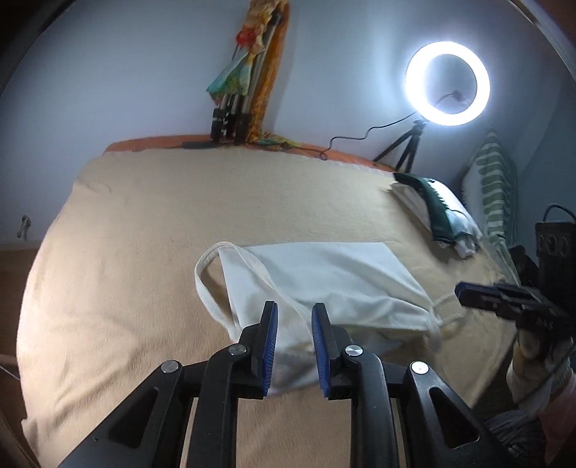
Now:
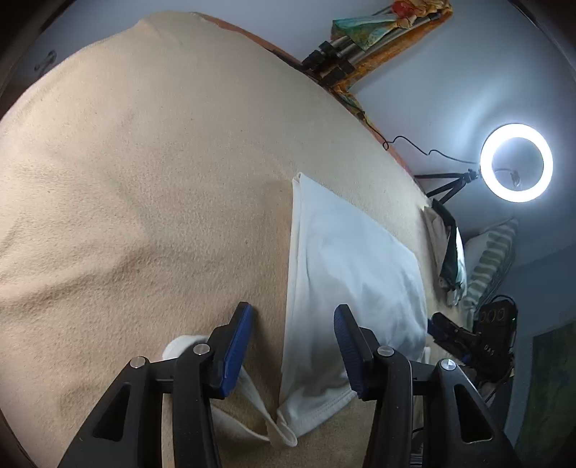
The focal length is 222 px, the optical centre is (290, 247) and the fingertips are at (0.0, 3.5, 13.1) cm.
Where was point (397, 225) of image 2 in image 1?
[355, 226]
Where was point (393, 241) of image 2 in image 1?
[343, 246]
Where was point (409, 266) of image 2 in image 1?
[372, 259]
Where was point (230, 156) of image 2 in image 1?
[170, 266]
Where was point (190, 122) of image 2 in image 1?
[137, 254]
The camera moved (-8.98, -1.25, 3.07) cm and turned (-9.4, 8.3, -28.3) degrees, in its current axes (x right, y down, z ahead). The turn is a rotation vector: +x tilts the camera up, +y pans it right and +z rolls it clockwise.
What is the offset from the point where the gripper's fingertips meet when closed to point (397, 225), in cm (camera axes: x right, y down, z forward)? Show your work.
In image 1: (355, 226)
Lens distortion: too large to triangulate
Depth ~ 30.3 cm
Right of the camera ~ 16.0 cm
Down from the camera ~ -3.3 cm
Offset = (right, down, depth) - fingertips = (16.0, -3.3, 30.3) - (0.0, 3.5, 13.1) = (16.0, -6.8, 17.2) cm
Between the fingers? no
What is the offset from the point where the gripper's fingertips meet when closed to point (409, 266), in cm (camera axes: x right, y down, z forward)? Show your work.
In image 1: (372, 259)
Lens distortion: too large to triangulate
Depth ~ 25.2 cm
Right of the camera ~ 15.0 cm
Down from the camera ~ 2.4 cm
Offset = (right, down, depth) - fingertips = (15.0, 2.4, 25.2) - (0.0, 3.5, 13.1) = (15.0, -1.1, 12.1) cm
Between the fingers? no
